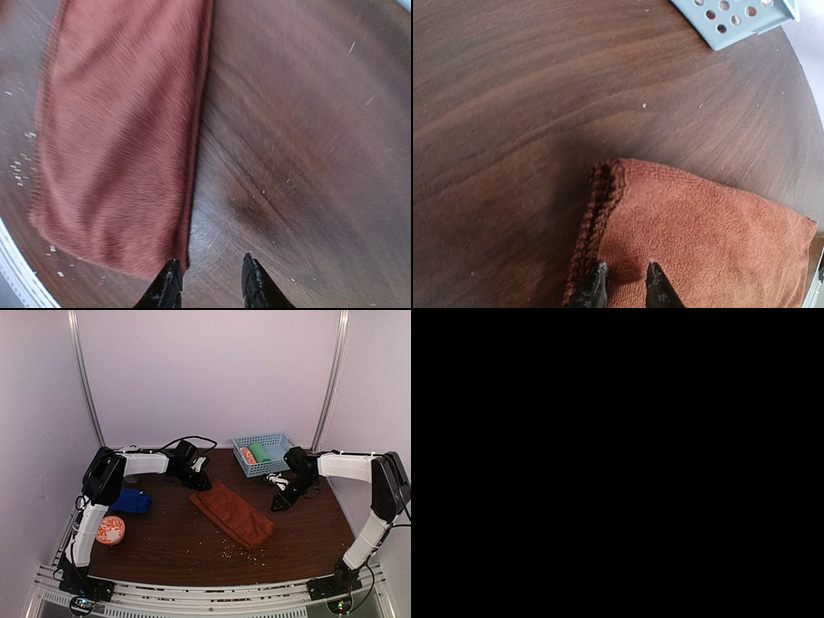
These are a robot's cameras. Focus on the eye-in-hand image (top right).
- the towel at 703,243 z distance from camera: 12.7 cm
- sideways alignment to the towel at 703,243: Right by 5.0 cm
